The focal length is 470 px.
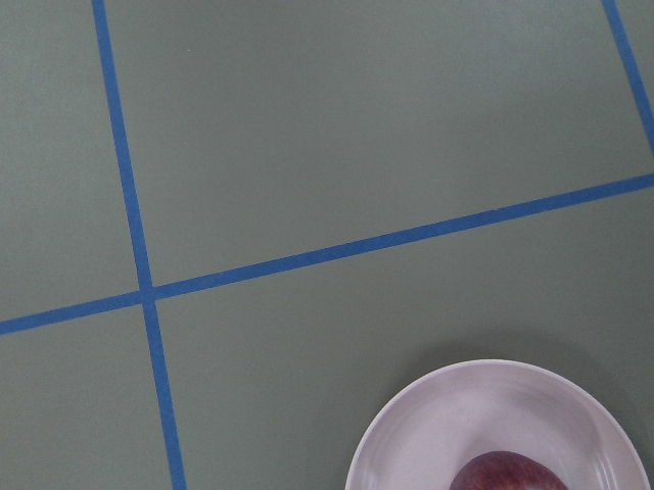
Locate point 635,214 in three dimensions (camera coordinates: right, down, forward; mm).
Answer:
(229, -24, 352)

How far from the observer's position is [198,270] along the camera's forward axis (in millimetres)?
354

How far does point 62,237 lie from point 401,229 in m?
0.255

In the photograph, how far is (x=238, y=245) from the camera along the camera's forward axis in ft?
1.166

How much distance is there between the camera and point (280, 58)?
372mm

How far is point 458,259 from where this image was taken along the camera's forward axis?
35.1 cm

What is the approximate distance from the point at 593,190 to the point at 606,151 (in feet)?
0.106

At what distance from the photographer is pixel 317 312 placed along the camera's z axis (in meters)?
0.348

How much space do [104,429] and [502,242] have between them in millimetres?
320

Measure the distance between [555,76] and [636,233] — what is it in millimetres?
134

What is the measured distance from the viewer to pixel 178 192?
36.1 centimetres

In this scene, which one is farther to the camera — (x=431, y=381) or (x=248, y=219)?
(x=248, y=219)

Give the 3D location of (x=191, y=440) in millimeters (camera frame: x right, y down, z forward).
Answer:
(-97, 139, 340)

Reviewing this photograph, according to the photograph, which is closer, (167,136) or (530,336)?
(530,336)

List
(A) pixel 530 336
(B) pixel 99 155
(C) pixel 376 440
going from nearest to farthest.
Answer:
1. (C) pixel 376 440
2. (A) pixel 530 336
3. (B) pixel 99 155

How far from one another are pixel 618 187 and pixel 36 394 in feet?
1.500

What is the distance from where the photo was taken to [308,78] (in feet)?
1.212

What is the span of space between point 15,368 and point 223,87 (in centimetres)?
26.1

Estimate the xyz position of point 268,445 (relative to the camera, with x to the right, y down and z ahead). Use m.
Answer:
(-0.042, 0.142, 0.338)

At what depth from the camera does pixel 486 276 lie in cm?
34.9

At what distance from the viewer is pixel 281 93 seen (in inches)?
14.50

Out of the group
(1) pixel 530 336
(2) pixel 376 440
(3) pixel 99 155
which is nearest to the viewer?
(2) pixel 376 440

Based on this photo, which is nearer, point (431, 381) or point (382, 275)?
point (431, 381)
